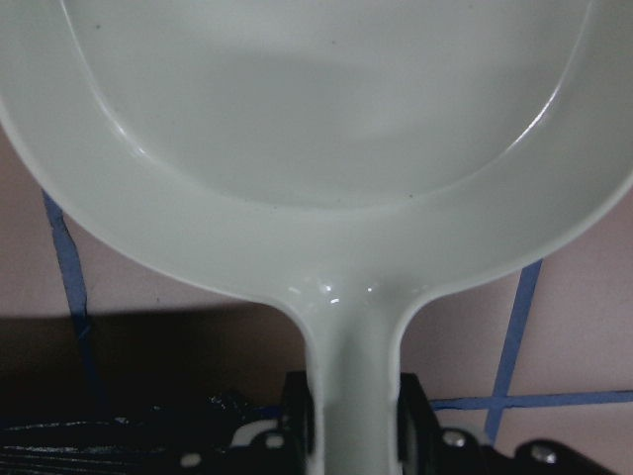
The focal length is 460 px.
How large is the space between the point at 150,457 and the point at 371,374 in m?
0.16

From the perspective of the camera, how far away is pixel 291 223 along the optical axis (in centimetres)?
18.7

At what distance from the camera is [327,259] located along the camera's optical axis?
0.17 meters

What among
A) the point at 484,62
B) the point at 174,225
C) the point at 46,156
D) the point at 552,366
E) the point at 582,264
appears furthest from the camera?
the point at 552,366

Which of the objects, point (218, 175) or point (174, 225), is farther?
point (218, 175)

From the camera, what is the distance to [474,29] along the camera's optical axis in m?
0.18

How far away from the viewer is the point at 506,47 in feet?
0.59

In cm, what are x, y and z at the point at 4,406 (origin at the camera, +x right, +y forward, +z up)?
(-17.9, 26.0, -9.6)

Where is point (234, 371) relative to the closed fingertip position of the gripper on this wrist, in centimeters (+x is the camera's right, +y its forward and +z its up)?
(-5.9, 10.2, -1.9)

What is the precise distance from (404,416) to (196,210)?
104 millimetres

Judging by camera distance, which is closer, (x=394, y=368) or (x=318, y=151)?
(x=394, y=368)

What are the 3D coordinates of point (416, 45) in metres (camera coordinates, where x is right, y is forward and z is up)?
(0.039, 0.183, 0.076)

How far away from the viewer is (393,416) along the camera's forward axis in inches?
5.61

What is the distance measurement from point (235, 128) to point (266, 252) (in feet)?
0.19

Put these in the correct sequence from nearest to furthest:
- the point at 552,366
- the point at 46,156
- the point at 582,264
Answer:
the point at 46,156, the point at 582,264, the point at 552,366

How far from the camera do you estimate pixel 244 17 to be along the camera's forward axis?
6.90 inches

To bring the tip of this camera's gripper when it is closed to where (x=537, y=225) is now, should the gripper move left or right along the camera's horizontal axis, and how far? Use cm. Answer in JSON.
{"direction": "right", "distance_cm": 6.1}

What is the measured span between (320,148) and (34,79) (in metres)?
0.10

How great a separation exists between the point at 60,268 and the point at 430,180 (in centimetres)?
18.3

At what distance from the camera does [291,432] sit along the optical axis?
118 mm

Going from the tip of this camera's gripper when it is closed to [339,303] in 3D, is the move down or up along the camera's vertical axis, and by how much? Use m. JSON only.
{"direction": "up", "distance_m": 0.035}

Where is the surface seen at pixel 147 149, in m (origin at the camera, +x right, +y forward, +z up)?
(-0.068, 0.183, 0.035)

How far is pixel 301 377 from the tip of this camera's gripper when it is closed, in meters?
0.02

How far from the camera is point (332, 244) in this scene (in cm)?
17.8

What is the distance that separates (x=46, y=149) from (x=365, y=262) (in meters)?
0.11

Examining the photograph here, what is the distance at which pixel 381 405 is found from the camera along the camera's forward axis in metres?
0.14
